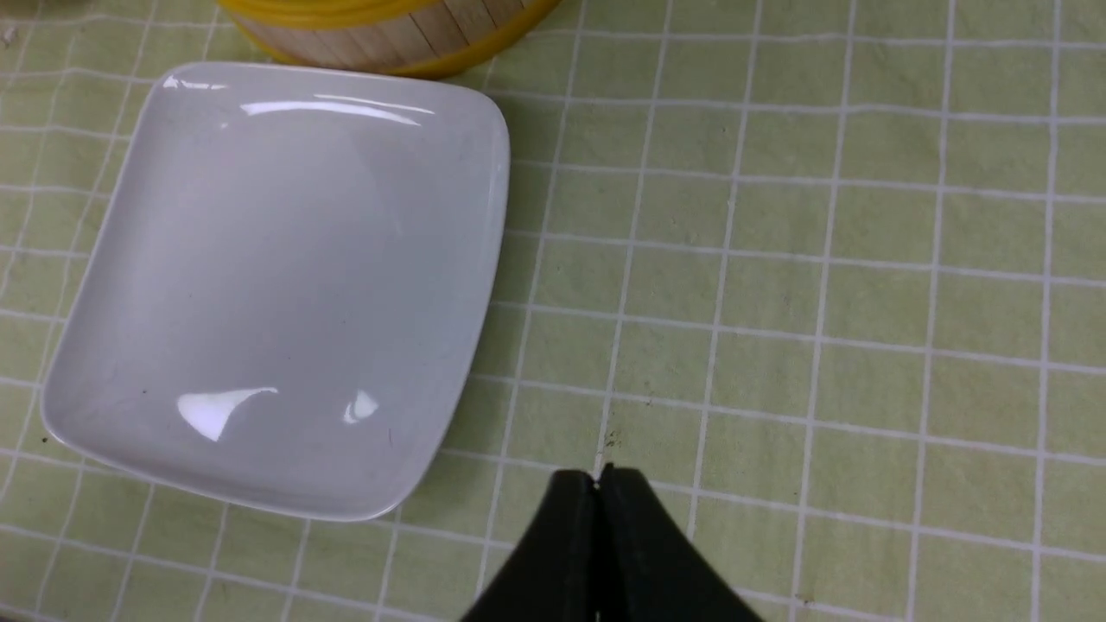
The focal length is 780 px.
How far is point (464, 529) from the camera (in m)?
0.378
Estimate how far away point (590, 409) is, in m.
0.378
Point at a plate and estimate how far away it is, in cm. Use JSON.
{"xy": [277, 277], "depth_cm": 42.9}
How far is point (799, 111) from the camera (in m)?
0.391
